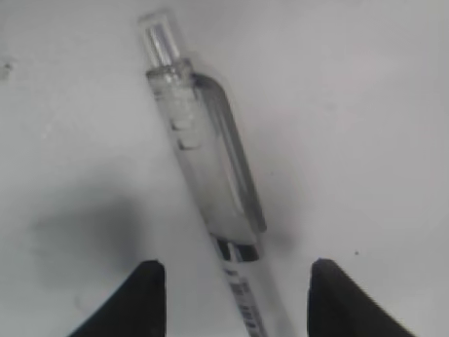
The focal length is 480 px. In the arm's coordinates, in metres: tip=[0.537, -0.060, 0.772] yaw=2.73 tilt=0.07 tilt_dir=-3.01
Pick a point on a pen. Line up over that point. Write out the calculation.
Pen: pixel (192, 101)
Where the gripper would land: (236, 289)
Offset right in the image ≈ -0.011 m
Offset up in the image ≈ 0.048 m
Image right, in the arm's axes = (cos(yaw), sin(yaw)) = (cos(2.73), sin(2.73)) = (-0.916, 0.400)
Image up, in the arm's axes = (-sin(yaw), cos(yaw)) = (-0.400, -0.916)
Move = offset right * image right + offset up * image up = -0.011 * (-0.916, 0.400) + 0.048 * (-0.400, -0.916) = (-0.009, -0.048) m
New position = tip + move = (0.537, -0.060) + (-0.009, -0.048) = (0.528, -0.108) m
Length of the move = sqrt((-0.009)^2 + (-0.048)^2) = 0.049 m
Lined up before the move (within 0.02 m)? 0.049 >= 0.02, so no
